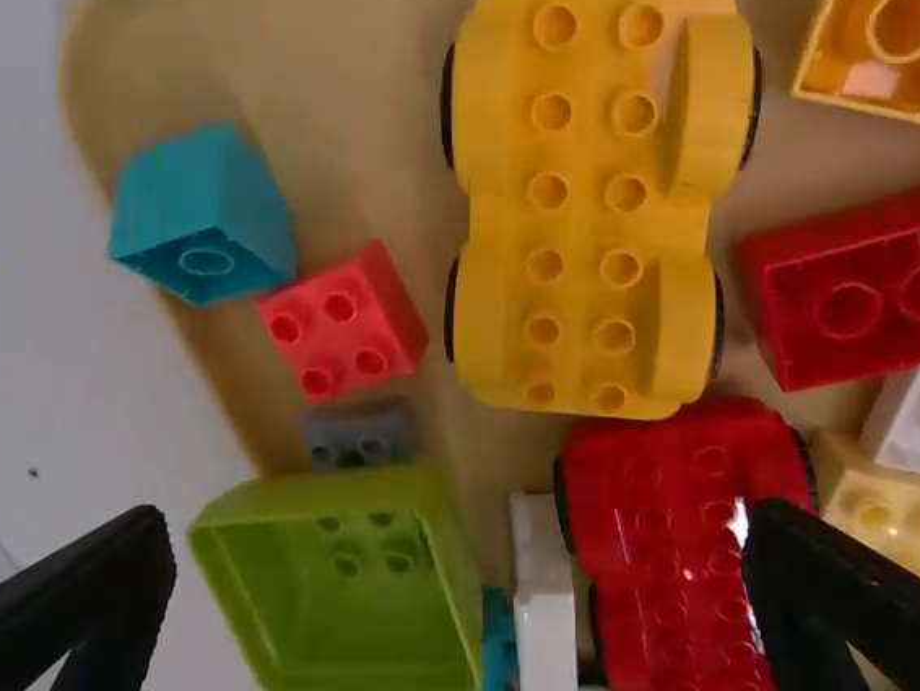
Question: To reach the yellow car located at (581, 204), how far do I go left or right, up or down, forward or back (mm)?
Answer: It needs 26 mm right, 33 mm up and 61 mm forward.

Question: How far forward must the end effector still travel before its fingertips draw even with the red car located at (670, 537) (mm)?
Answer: Something like 50 mm.

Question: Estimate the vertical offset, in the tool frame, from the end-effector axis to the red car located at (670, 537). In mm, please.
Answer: About 52 mm down.

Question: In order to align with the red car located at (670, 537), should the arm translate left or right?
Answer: Should be right.

